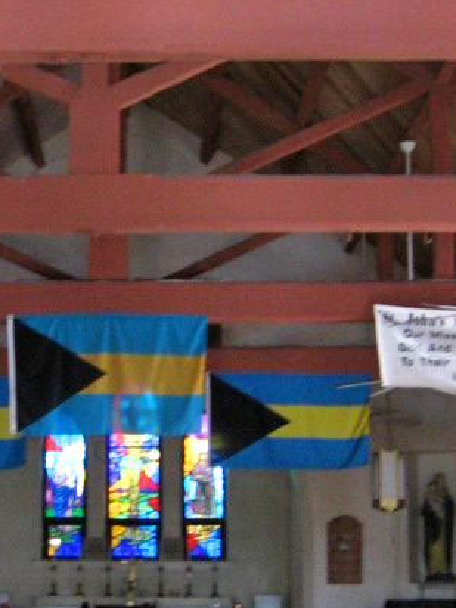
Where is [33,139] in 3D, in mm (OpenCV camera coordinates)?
(-2353, -1972, 16720)

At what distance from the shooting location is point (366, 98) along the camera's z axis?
43.2 ft

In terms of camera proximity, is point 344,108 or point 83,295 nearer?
point 83,295

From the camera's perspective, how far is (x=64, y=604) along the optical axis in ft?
58.3

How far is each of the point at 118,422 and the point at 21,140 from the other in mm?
7679

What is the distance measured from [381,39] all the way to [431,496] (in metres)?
12.3

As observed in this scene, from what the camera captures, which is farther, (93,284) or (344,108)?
(344,108)

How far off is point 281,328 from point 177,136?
273cm

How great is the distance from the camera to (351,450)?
481 inches

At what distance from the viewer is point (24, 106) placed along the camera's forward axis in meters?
15.8

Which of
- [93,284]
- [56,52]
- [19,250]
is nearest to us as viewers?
[56,52]

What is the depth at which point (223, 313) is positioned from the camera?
36.3 ft

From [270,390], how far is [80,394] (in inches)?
100

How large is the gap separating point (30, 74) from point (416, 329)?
10.9 feet

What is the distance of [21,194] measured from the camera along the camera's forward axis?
8.86 meters

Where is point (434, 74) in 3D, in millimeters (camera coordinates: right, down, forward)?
(1658, -1835, 11590)

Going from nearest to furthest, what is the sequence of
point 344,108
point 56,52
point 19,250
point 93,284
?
1. point 56,52
2. point 93,284
3. point 344,108
4. point 19,250

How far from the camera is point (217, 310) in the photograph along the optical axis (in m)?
11.1

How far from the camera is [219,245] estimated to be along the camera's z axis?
674 inches

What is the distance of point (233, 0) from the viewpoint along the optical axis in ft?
18.1

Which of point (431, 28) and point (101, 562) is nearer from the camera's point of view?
point (431, 28)

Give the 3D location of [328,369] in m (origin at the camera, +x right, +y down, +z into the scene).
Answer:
(0.96, 0.64, 13.31)

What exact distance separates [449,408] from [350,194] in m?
8.94
